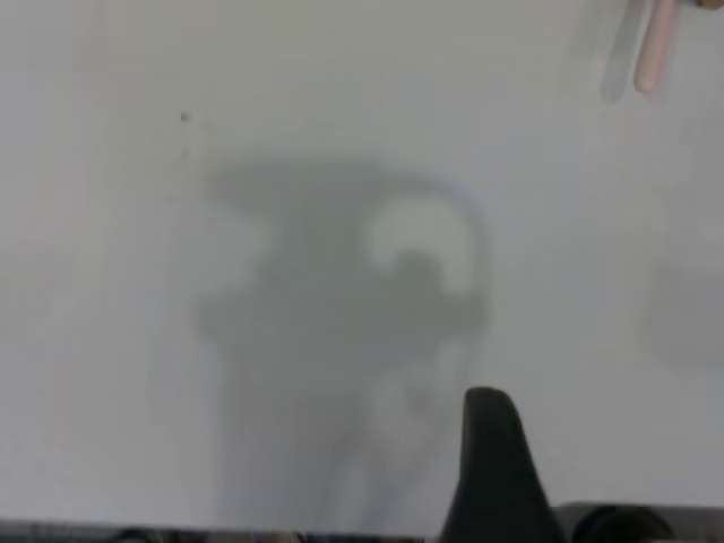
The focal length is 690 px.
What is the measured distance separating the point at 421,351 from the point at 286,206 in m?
0.11

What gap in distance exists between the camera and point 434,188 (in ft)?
1.30

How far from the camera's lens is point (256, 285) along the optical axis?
39.9 cm

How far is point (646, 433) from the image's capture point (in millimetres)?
403

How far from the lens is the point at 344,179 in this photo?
0.40 metres

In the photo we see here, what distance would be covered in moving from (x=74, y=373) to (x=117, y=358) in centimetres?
2.6

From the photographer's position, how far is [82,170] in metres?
0.40

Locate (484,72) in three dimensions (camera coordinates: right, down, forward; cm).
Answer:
(6.5, -11.6, 39.1)

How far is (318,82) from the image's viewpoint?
1.286 ft

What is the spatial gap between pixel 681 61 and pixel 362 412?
0.27m

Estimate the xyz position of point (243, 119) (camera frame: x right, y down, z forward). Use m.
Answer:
(-0.071, -0.091, 0.393)

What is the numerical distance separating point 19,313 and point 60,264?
37 millimetres

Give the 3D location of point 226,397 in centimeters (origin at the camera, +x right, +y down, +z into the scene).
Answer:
(-8.3, 6.9, 40.3)

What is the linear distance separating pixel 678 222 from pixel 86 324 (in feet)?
1.12

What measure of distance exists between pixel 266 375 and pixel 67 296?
0.399 ft

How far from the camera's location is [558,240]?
1.301 ft

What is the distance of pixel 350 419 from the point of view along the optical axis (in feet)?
1.32

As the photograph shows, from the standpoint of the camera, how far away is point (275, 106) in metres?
0.39
